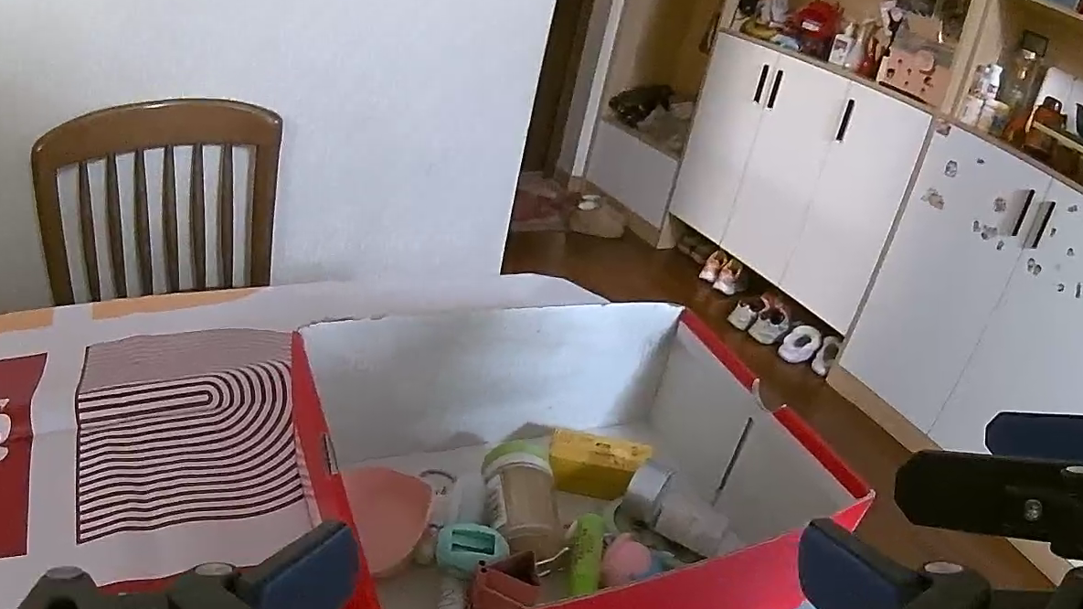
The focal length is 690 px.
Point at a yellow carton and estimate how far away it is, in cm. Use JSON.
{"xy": [589, 464], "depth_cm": 45.5}
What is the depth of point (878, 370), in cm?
208.8
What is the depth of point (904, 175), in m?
1.901
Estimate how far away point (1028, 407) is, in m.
1.653
